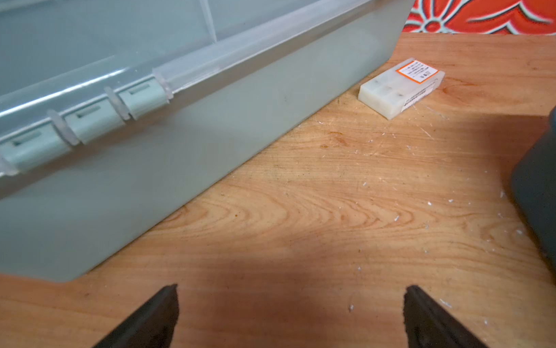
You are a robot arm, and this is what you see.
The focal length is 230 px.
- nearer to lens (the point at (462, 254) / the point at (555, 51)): the point at (462, 254)
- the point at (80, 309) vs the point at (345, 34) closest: the point at (80, 309)
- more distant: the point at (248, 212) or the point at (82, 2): the point at (248, 212)
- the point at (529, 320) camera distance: 13.6 centimeters
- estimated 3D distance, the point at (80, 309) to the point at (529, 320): 28.3 centimeters
